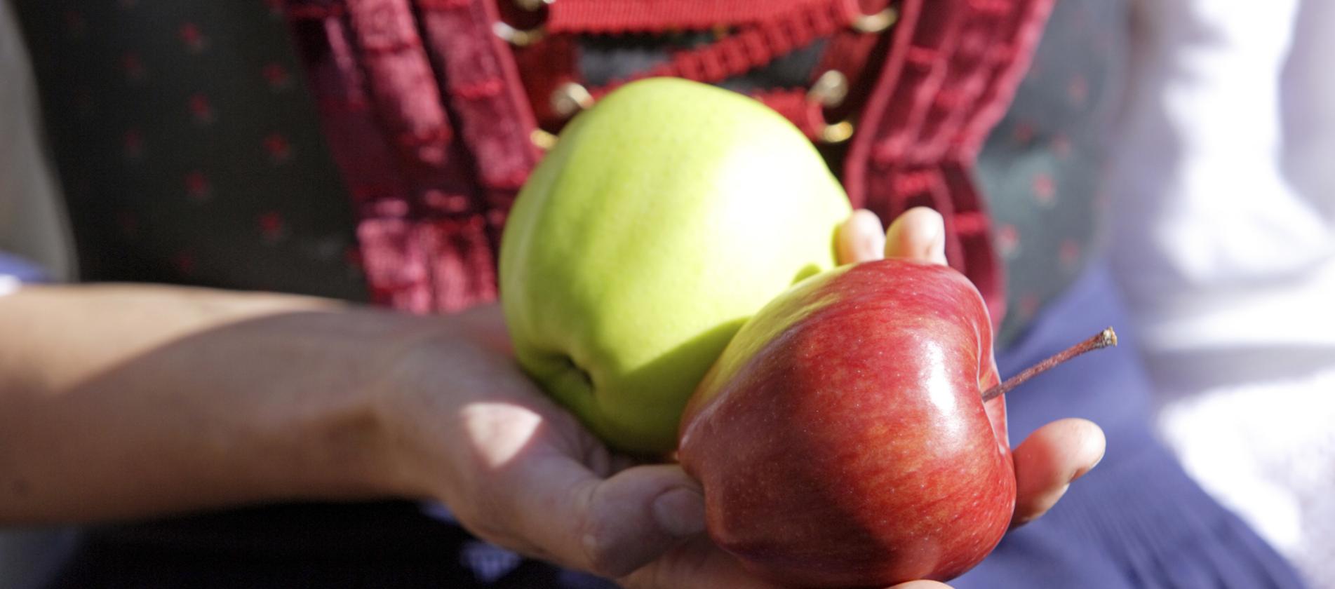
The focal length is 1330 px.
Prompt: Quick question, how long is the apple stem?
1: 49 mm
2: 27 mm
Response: 2: 27 mm

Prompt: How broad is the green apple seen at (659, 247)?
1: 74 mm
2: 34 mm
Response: 1: 74 mm

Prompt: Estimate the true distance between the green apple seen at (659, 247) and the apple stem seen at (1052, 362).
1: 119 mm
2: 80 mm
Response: 2: 80 mm

